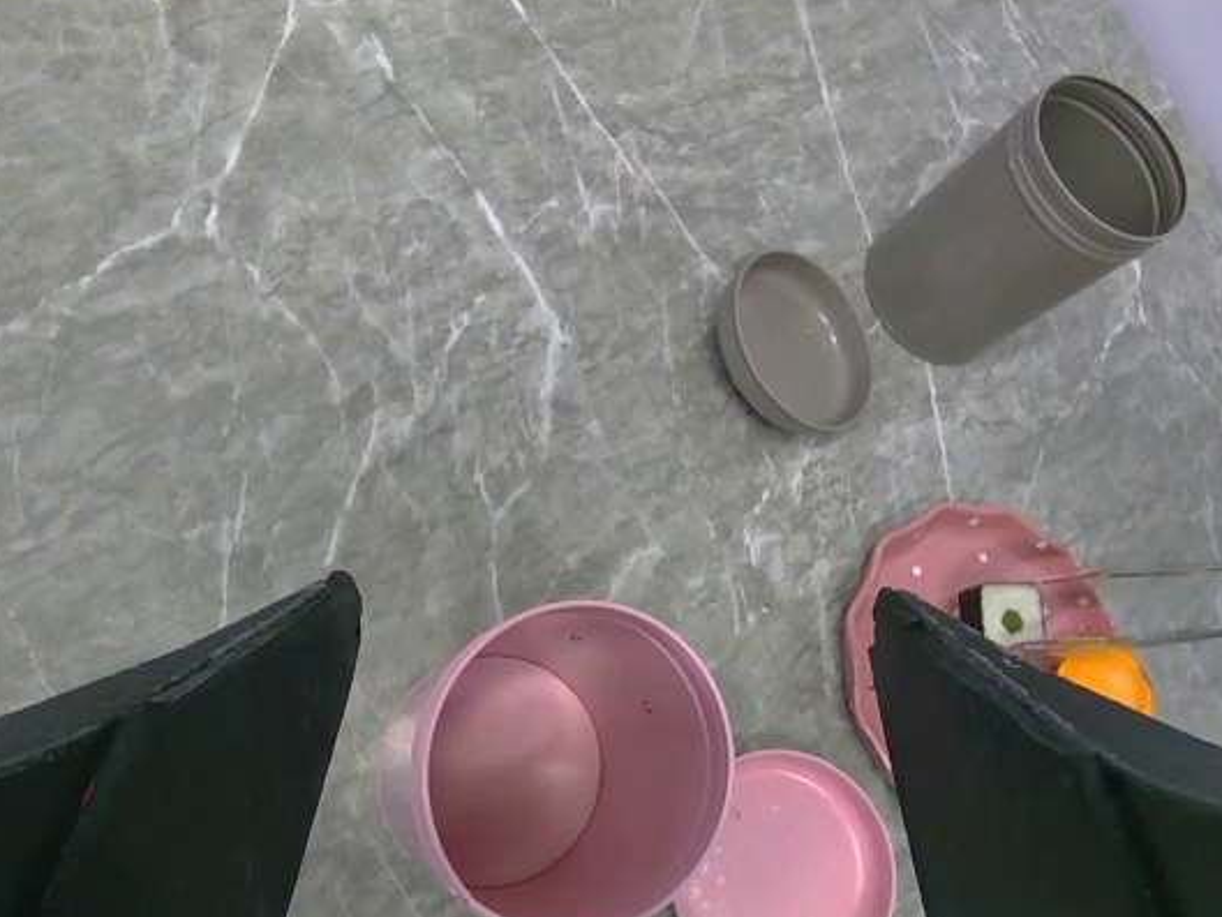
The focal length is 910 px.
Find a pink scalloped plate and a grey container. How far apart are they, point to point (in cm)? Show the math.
Pink scalloped plate: pixel (957, 548), depth ~ 54.7 cm
Grey container: pixel (957, 285), depth ~ 53.2 cm
Difference in the image plane ~ 15.6 cm
Depth difference = 54.7 - 53.2 = 1.5 cm
Distance = sqrt(difference in the image plane**2 + depth difference**2) = sqrt(15.6**2 + 1.5**2) = 15.7 cm
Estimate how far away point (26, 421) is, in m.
0.397
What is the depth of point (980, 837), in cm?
10.1
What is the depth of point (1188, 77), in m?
0.813
